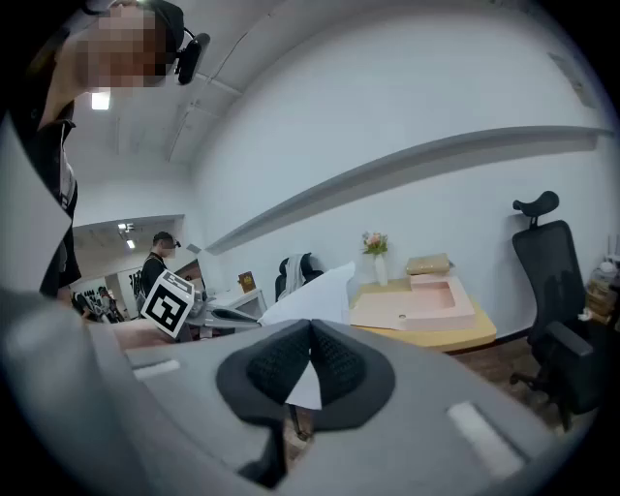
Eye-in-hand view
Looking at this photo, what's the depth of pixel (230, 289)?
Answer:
2164 millimeters.
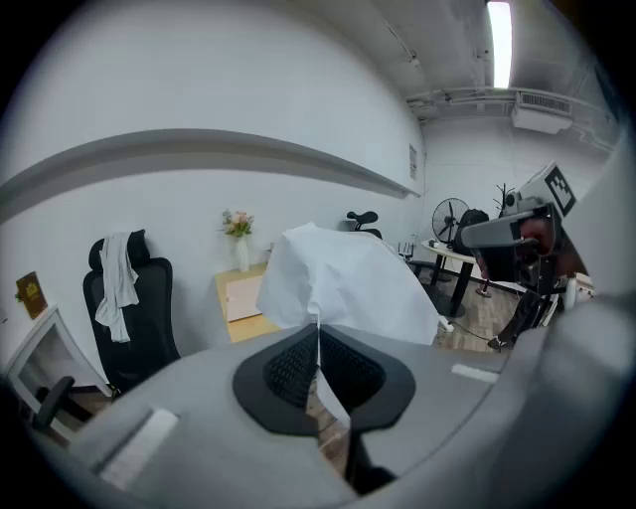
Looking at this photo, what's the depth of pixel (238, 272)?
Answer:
836 millimeters.
